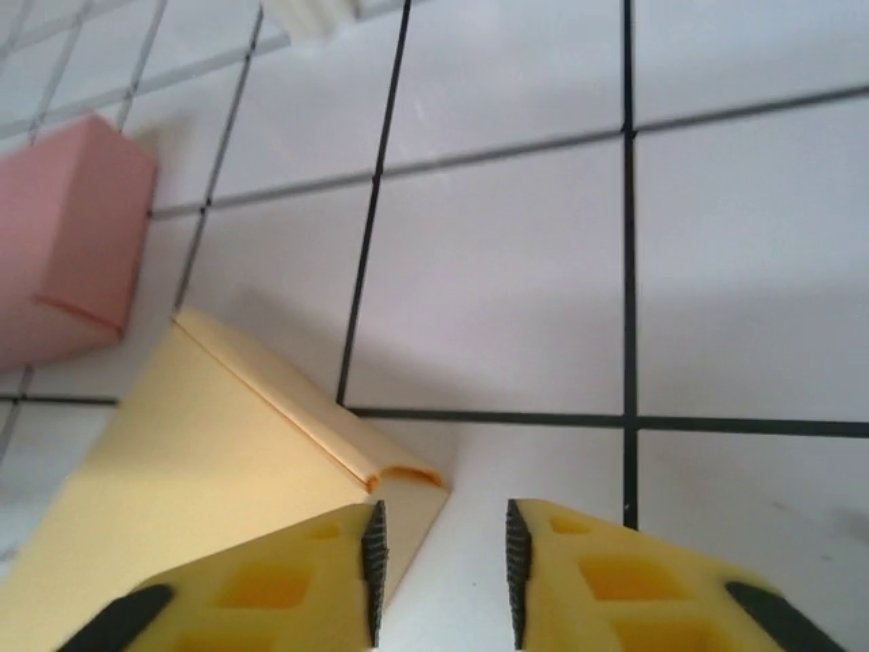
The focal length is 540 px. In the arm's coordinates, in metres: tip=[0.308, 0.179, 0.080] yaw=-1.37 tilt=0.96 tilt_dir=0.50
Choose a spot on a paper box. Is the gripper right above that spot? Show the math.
Paper box: at (224, 448)
Spot straight below the gripper: (543, 546)
Error right in the image ~ -0.080 m
Error up in the image ~ 0.028 m
Image right, in the arm's axes = (cos(yaw), sin(yaw)) = (cos(-1.37), sin(-1.37)) = (0.199, -0.980)
Image up, in the arm's axes = (-sin(yaw), cos(yaw)) = (0.980, 0.199)
Move = error right * image right + error up * image up = -0.080 * (0.199, -0.980) + 0.028 * (0.980, 0.199) = (0.012, 0.084) m
Goal = tip + move = (0.308, 0.179) + (0.012, 0.084) = (0.320, 0.263) m
Distance to move = sqrt(0.012**2 + 0.084**2) = 0.085 m
Lined up (within 0.02 m)? 0.085 >= 0.02, so no
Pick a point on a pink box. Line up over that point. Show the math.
Pink box: at (76, 190)
Spot straight below the gripper: (543, 546)
Error right in the image ~ -0.191 m
Error up in the image ~ 0.157 m
Image right, in the arm's axes = (cos(yaw), sin(yaw)) = (cos(-1.37), sin(-1.37)) = (0.199, -0.980)
Image up, in the arm's axes = (-sin(yaw), cos(yaw)) = (0.980, 0.199)
Move = error right * image right + error up * image up = -0.191 * (0.199, -0.980) + 0.157 * (0.980, 0.199) = (0.116, 0.218) m
Goal = tip + move = (0.308, 0.179) + (0.116, 0.218) = (0.424, 0.397) m
Distance to move = sqrt(0.116**2 + 0.218**2) = 0.247 m
Already lined up (within 0.02 m)? 0.247 >= 0.02, so no
